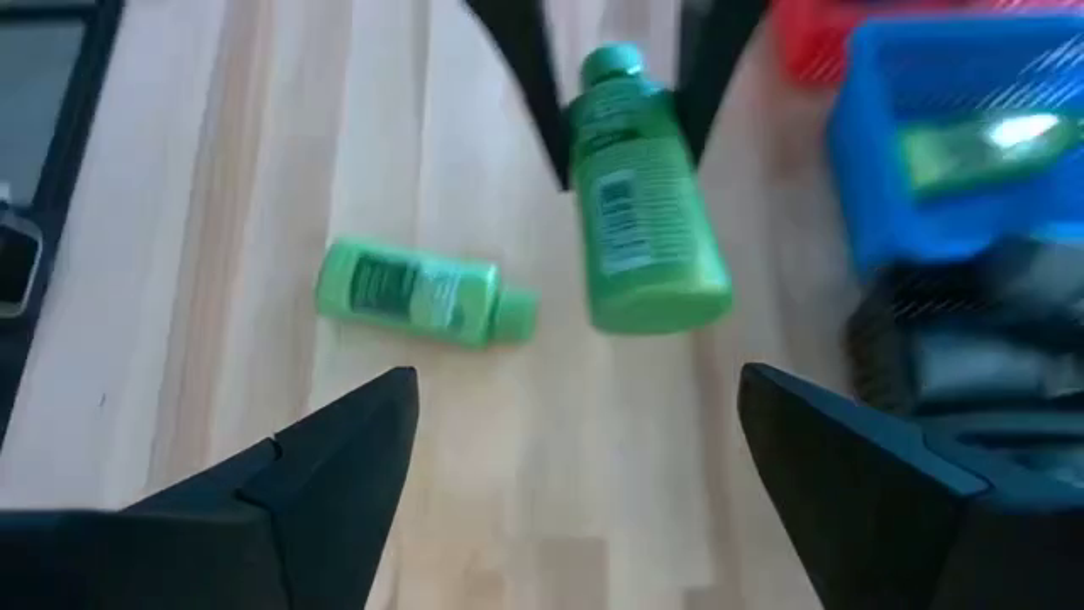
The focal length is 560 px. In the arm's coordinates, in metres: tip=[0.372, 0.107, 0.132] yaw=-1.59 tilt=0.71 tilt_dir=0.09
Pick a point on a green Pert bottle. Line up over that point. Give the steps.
Green Pert bottle: at (656, 270)
Going straight down, the gripper lands at: (593, 454)
Gap right in the picture ≈ 0.016 m
Gap up in the picture ≈ 0.035 m
Picture right, in the arm's axes = (cos(yaw), sin(yaw)) = (cos(-1.59), sin(-1.59)) = (-0.019, -1.000)
Picture up, in the arm's axes = (-sin(yaw), cos(yaw)) = (1.000, -0.019)
Move = gap right × picture right + gap up × picture up = 0.016 × (-0.019, -1.000) + 0.035 × (1.000, -0.019) = (0.035, -0.017) m
Target = tip + move = (0.372, 0.107) + (0.035, -0.017) = (0.407, 0.090) m
Distance to move = √(0.035² + (-0.017)²) = 0.039 m
Lined up to begin with (within 0.02 m)? 0.039 ≥ 0.02, so no
